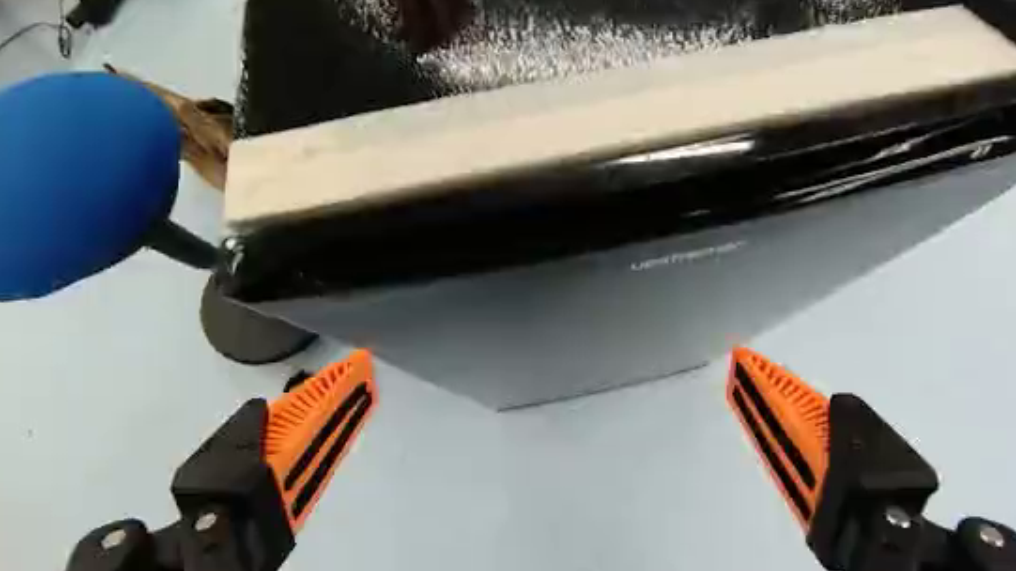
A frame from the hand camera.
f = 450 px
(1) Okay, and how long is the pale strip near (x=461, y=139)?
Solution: 42.3 cm.
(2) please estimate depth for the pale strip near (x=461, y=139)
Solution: 23.1 cm.
